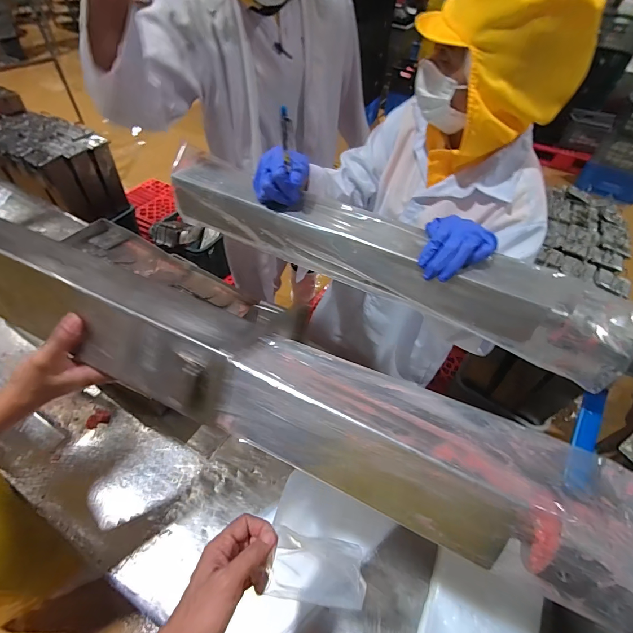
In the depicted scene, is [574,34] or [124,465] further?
[124,465]

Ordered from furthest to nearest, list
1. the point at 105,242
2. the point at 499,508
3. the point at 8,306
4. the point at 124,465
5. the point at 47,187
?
the point at 47,187 → the point at 105,242 → the point at 124,465 → the point at 8,306 → the point at 499,508

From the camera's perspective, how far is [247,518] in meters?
0.419

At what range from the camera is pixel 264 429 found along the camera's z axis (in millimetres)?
346

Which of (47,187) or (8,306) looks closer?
(8,306)

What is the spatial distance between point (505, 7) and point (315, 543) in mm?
904

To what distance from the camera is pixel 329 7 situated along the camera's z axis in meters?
0.840

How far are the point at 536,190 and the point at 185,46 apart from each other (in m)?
0.724

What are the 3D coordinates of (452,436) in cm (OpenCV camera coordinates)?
(12.5, 11.0, 31.9)

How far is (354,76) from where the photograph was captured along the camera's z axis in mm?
1042

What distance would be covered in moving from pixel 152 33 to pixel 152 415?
2.660 ft

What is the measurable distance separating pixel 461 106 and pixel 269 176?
32.4 centimetres

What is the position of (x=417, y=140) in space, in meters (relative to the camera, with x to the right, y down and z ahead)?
(0.201, -0.349, 0.708)

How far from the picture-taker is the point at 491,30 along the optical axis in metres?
0.482

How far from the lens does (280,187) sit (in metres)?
0.505

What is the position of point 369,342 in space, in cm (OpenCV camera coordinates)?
(15.6, 7.6, 102.1)

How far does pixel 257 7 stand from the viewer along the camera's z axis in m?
0.755

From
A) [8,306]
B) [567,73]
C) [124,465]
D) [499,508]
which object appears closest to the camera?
[499,508]

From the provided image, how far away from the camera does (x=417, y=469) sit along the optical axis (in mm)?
291

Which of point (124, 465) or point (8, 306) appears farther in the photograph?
point (124, 465)

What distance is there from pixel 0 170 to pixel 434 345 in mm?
2124

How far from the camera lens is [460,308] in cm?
49.7

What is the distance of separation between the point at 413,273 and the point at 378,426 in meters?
0.246
